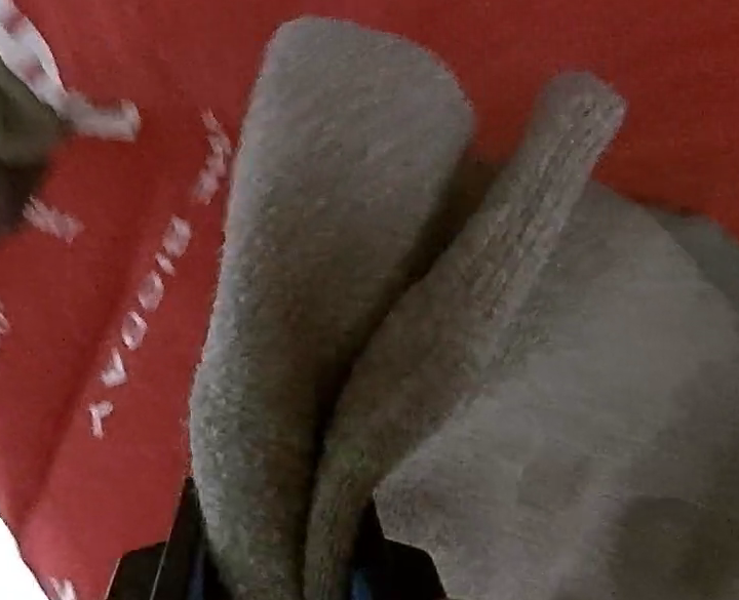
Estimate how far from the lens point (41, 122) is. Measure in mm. The camera is 652 millimetres from point (41, 122).
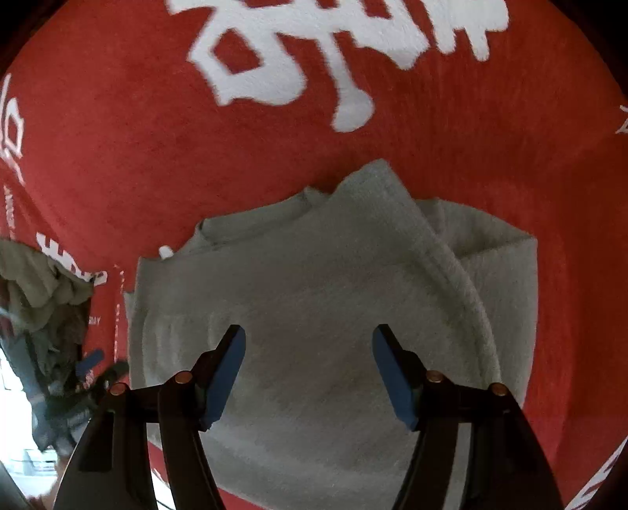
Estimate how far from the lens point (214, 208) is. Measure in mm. The camera is 228 millimetres from point (214, 208).
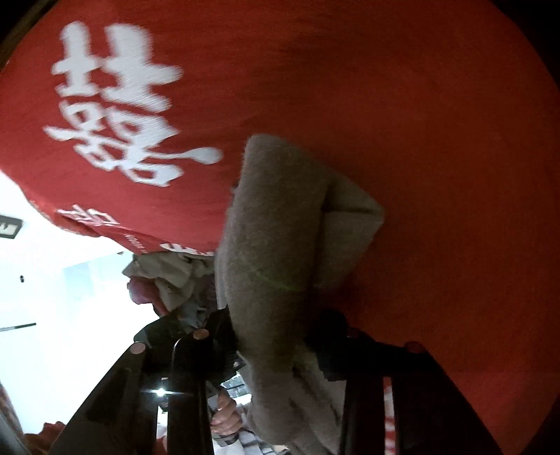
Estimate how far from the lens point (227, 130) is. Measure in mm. The camera is 167 millimetres from point (227, 130).
